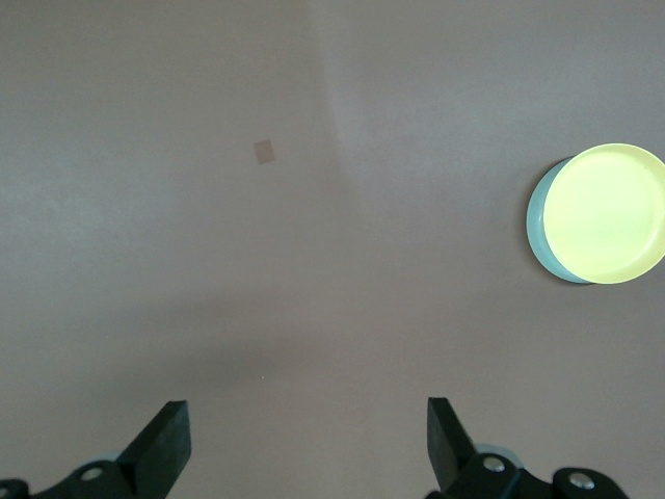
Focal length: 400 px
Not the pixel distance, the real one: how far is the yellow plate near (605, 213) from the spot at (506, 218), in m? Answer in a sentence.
Taking depth into account, the yellow plate near (605, 213) and the spot at (506, 218) are 0.132 meters apart.
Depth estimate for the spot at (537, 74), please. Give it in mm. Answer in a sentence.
The range from the camera to the spot at (537, 74) is 541 millimeters.
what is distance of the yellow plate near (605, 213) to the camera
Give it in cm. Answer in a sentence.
The camera sees the yellow plate near (605, 213) at a depth of 54.8 centimeters.
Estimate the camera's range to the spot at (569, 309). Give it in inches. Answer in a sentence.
From the viewpoint of this photo, the spot at (569, 309) is 22.7 inches away.
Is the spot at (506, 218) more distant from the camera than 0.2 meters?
Yes
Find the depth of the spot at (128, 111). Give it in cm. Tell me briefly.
The spot at (128, 111) sits 53.7 centimeters from the camera.
